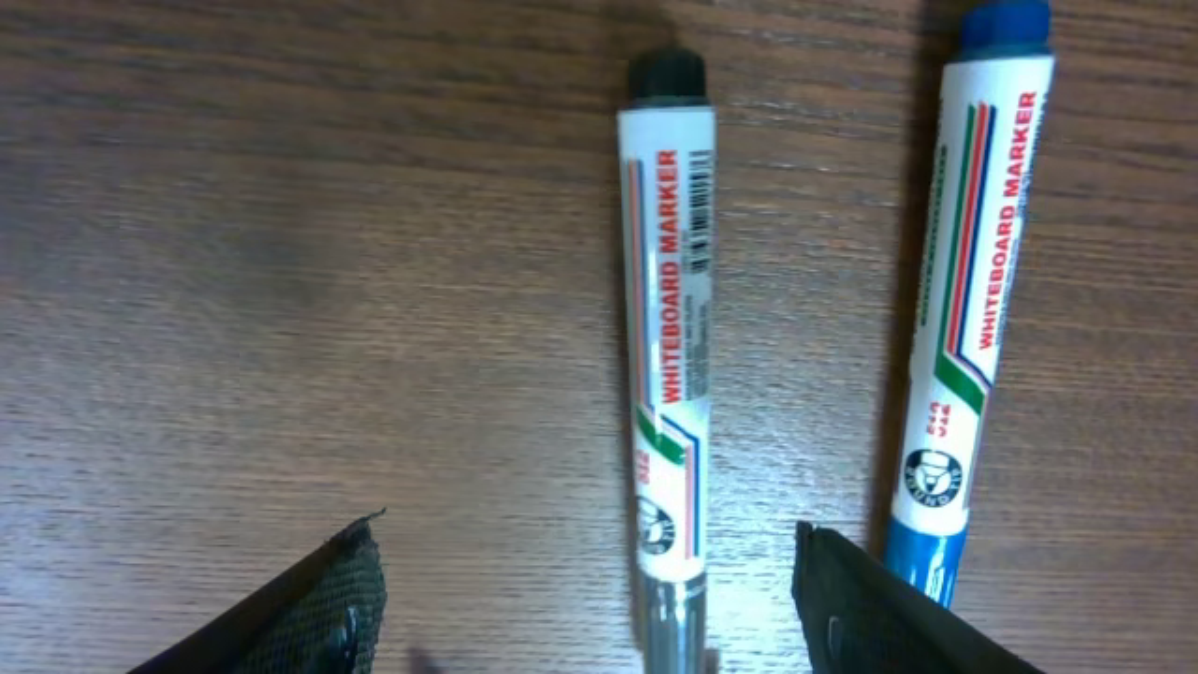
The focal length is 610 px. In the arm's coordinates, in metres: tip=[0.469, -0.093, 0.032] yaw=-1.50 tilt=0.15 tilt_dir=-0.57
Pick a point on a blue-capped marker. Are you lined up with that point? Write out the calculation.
Blue-capped marker: pixel (1000, 68)
Spot straight below the gripper: (577, 442)
Error right in the picture ≈ 0.069 m
Error up in the picture ≈ 0.074 m
Picture right, in the arm's axes = (cos(yaw), sin(yaw)) = (cos(-1.50), sin(-1.50)) = (0.071, -0.997)
Picture up, in the arm's axes = (-sin(yaw), cos(yaw)) = (0.997, 0.071)
Move = error right × picture right + error up × picture up = 0.069 × (0.071, -0.997) + 0.074 × (0.997, 0.071) = (0.079, -0.064) m
New position = tip + move = (0.469, -0.093) + (0.079, -0.064) = (0.548, -0.157) m
Length of the move = √(0.079² + (-0.064)²) = 0.102 m
Lined up (within 0.02 m)? 0.102 ≥ 0.02, so no
